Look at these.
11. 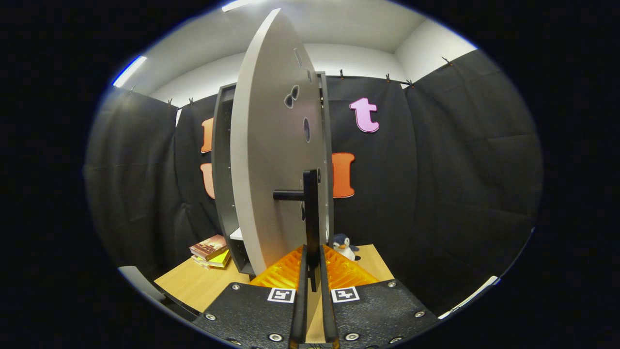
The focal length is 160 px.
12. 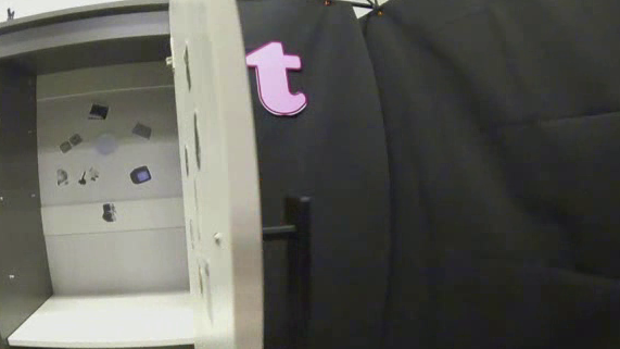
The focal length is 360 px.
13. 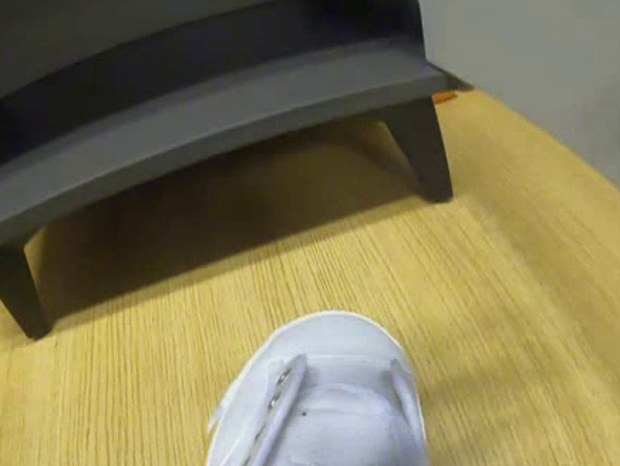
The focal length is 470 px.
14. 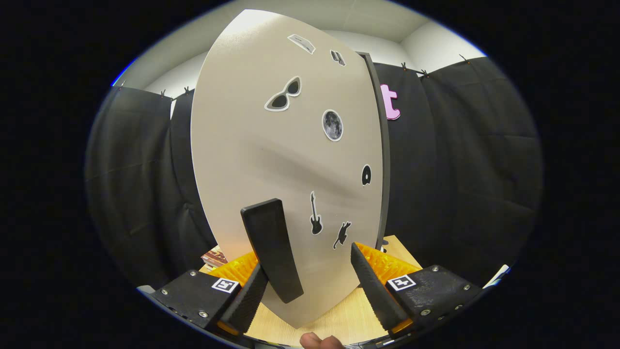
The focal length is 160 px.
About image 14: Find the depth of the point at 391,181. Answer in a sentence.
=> The photo places the point at 391,181 at a depth of 84.1cm.
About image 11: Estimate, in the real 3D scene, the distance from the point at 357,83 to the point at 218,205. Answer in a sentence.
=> The 3D distance between the point at 357,83 and the point at 218,205 comes to 116.0cm.
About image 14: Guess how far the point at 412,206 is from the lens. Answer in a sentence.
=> The distance between the lens and the point at 412,206 is 85.7cm.
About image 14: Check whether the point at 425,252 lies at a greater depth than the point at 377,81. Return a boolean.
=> true
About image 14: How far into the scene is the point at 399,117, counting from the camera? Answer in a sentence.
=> The point at 399,117 has a depth from the camera of 77.5cm.
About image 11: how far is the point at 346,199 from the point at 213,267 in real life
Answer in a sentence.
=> The direct distance between the point at 213,267 and the point at 346,199 works out to 92.4cm.
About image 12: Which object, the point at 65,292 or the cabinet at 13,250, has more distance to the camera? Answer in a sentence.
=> In terms of distance to the camera, between the point at 65,292 and the cabinet at 13,250 the larger belongs to the point at 65,292.
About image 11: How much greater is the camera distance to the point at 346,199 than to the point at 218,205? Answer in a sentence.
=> Subtracting the depth of the point at 218,205 from that of the point at 346,199 gives 47.4cm.
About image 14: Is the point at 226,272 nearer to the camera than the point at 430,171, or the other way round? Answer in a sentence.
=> For the point at 430,171 versus the point at 226,272, closer to the camera is the point at 226,272.
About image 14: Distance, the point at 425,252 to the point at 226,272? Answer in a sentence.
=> The real-world distance between the point at 425,252 and the point at 226,272 is approximately 135.3cm.
